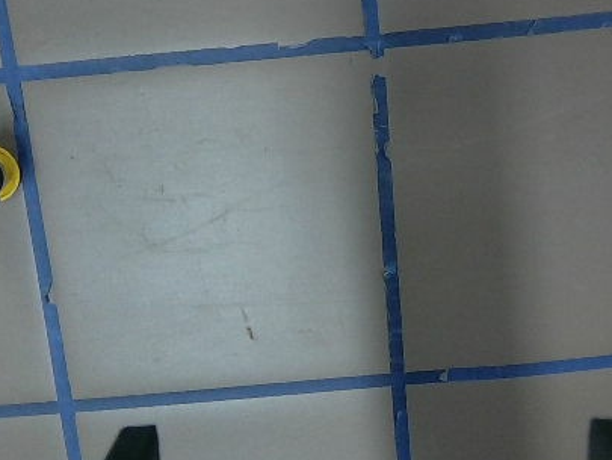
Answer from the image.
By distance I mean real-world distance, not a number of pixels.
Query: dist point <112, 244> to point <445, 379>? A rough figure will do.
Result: ~254 mm
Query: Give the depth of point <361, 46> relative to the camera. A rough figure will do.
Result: ~451 mm
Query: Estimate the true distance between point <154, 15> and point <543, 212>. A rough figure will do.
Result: ~291 mm
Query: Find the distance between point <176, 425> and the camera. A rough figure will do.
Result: ~523 mm
